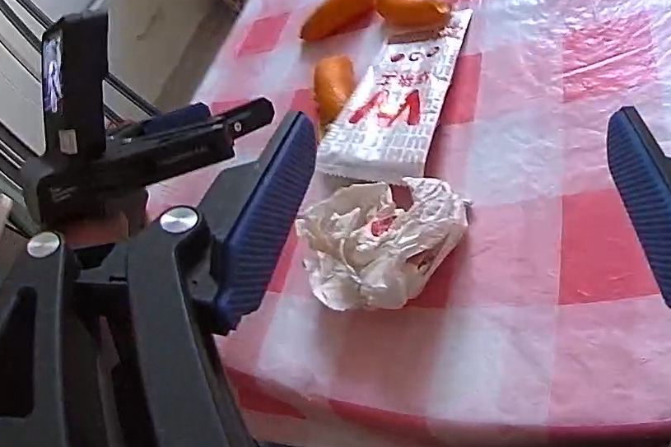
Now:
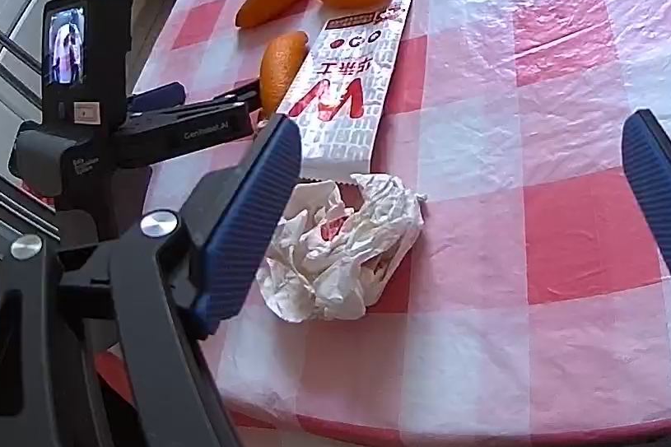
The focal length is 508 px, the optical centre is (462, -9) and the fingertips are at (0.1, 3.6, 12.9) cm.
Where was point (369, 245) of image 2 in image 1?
[415, 240]
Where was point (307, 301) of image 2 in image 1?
[352, 291]
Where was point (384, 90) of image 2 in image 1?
[441, 101]
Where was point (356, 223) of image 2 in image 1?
[404, 221]
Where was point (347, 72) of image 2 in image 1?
[406, 84]
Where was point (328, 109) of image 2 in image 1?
[387, 117]
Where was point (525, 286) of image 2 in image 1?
[557, 287]
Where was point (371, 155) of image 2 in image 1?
[425, 159]
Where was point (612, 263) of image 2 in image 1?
[638, 270]
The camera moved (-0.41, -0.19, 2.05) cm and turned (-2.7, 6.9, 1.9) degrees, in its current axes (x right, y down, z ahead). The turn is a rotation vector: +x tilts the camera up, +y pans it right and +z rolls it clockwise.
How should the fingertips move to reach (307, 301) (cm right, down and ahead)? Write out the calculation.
Match in image 1: (352, 291)
Lens distortion: too large to triangulate
Depth ≈ 19.0 cm
Right of the camera ≈ -7.0 cm
Down from the camera ≈ 14.0 cm
From the fingertips = (right, down, depth) - fingertips = (-7.0, 14.0, 19.0) - (0.1, 3.6, 12.9) = (-7.1, 10.4, 6.1) cm
Between the fingers? no
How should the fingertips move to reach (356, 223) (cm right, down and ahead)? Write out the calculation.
Match in image 1: (404, 221)
Lens distortion: too large to triangulate
Depth ≈ 20.6 cm
Right of the camera ≈ -4.7 cm
Down from the camera ≈ 10.4 cm
From the fingertips = (right, down, depth) - fingertips = (-4.7, 10.4, 20.6) - (0.1, 3.6, 12.9) = (-4.8, 6.8, 7.7) cm
Between the fingers? no
